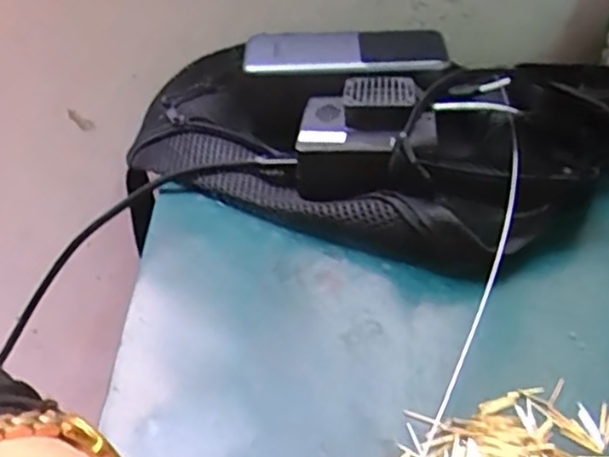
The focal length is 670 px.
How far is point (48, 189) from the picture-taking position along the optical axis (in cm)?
55.5

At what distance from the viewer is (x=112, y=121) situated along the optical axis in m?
0.544

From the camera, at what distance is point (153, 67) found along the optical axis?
20.67 inches

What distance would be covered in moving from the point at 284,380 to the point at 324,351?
0.023 m

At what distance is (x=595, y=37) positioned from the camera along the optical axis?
1.572 ft

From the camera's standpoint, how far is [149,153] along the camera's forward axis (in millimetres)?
432

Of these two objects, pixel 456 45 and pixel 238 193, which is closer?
pixel 238 193

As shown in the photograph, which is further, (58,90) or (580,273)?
(58,90)

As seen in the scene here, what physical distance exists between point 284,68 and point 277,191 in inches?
3.17

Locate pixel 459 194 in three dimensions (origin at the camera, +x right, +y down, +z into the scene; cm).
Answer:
(7.8, -1.7, 33.2)

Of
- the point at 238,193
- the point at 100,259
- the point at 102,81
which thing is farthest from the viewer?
the point at 100,259

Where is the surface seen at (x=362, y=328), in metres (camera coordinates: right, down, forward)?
(0.026, 0.045, 0.303)

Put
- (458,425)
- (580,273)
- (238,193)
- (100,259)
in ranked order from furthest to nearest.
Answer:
(100,259)
(238,193)
(580,273)
(458,425)

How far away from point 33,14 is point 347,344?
37.1 centimetres

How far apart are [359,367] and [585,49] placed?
1.149 ft

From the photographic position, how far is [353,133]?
368 millimetres

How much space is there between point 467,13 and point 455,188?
0.600 ft

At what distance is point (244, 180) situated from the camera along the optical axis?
1.283 ft

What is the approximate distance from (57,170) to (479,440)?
16.67 inches

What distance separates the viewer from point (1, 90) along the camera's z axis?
0.523 metres

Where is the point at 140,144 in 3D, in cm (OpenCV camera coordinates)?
(-10.7, -5.5, 44.3)

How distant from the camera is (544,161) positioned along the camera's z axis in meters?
0.388

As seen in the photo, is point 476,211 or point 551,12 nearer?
point 476,211
